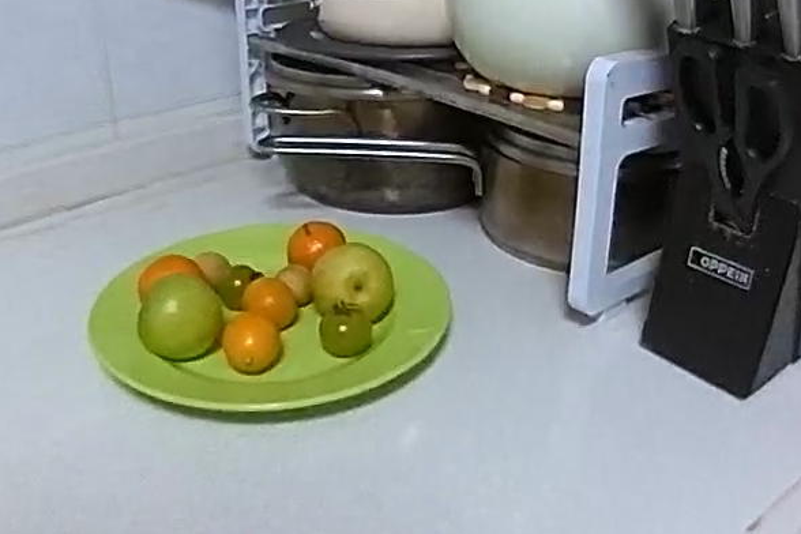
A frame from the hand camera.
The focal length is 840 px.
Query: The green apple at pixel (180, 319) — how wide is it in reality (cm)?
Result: 4.7 centimeters
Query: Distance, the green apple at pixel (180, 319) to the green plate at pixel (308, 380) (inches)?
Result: 3.1 inches
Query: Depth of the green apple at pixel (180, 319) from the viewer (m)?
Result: 0.467 meters
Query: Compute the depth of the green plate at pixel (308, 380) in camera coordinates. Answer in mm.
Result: 457 millimeters
